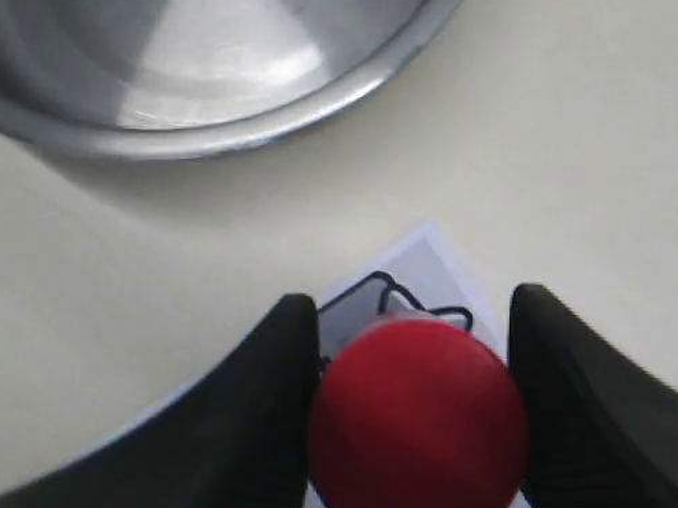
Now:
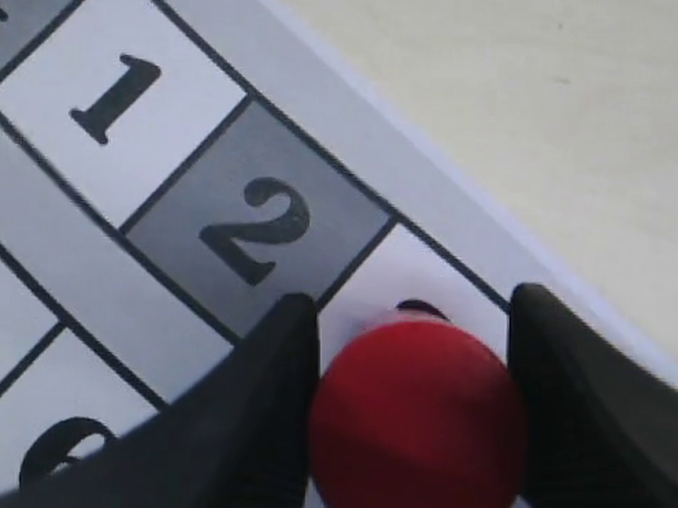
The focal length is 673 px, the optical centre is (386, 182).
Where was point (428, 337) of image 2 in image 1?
moved
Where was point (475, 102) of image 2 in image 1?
out of view
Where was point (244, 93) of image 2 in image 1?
out of view
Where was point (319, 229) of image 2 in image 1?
out of view
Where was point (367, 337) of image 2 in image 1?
moved
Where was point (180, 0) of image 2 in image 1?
hidden
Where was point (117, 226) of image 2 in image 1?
out of view
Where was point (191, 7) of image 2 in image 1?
hidden
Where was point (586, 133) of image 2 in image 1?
out of view
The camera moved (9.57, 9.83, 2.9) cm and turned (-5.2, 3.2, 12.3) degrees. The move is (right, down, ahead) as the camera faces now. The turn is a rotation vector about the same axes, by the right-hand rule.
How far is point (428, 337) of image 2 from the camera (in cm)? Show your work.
Same point in image 1: it moved, so can't triangulate
Estimated depth ≈ 10.6 cm
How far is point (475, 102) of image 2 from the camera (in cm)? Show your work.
Same point in image 1: out of view, so can't triangulate
Estimated depth ≈ 16.4 cm
